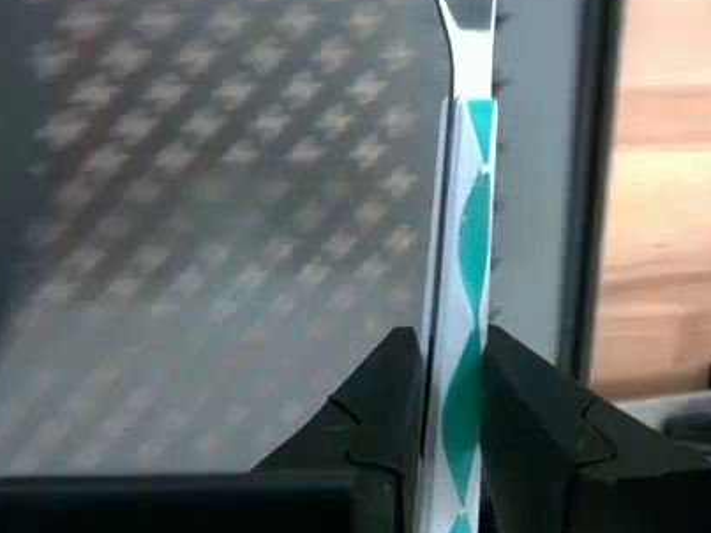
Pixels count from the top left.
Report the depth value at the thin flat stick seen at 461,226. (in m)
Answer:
approximately 0.096 metres
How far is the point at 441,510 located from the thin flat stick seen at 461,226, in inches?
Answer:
approximately 1.8 inches
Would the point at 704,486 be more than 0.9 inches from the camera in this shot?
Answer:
yes
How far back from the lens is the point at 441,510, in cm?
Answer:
approximately 9.1 centimetres
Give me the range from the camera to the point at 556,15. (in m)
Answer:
approximately 0.262 metres
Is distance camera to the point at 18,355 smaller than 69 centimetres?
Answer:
yes
